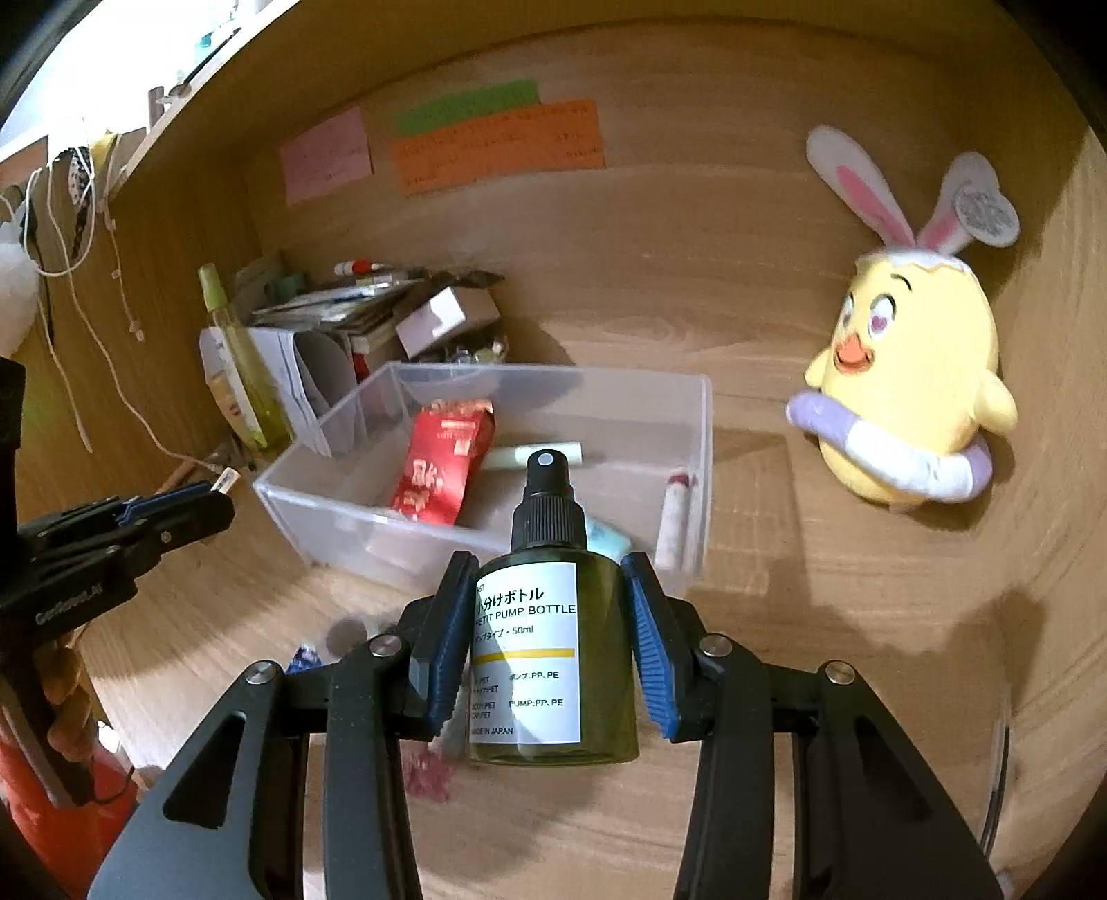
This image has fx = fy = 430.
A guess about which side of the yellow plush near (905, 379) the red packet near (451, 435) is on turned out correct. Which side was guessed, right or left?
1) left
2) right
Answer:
1
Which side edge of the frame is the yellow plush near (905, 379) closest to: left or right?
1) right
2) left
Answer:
1
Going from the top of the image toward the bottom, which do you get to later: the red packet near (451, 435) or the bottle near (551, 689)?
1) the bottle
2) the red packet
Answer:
1
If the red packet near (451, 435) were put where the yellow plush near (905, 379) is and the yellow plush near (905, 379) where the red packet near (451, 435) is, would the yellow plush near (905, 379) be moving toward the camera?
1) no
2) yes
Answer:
1
